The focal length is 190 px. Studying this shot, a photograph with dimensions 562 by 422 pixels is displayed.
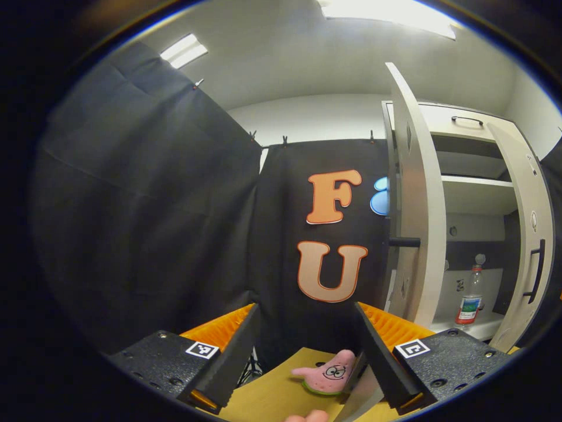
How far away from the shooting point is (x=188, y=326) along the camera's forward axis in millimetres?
479

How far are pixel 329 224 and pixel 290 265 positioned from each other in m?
0.285

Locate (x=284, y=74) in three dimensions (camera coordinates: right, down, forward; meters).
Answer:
(-0.035, -2.041, 1.843)

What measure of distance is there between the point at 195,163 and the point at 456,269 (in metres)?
1.018

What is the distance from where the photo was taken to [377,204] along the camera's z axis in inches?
30.07

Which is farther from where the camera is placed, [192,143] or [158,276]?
[192,143]

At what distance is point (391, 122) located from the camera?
0.386 metres

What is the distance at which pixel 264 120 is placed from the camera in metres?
2.259

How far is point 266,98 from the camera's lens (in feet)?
7.917

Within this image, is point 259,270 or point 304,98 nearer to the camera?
point 259,270

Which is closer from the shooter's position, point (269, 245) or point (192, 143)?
point (192, 143)

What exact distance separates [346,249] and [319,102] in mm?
2105

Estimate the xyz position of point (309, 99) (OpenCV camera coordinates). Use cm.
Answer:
(31.5, -164.8, 202.9)

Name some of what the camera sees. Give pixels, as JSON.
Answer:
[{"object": "clear bottle", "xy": [468, 297]}, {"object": "yellow table", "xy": [266, 395]}, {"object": "pink starfish toy", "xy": [325, 373]}]

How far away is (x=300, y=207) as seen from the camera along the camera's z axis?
0.919 metres

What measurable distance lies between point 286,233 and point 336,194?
32.3cm

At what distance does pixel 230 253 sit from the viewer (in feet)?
2.516

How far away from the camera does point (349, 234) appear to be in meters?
0.780
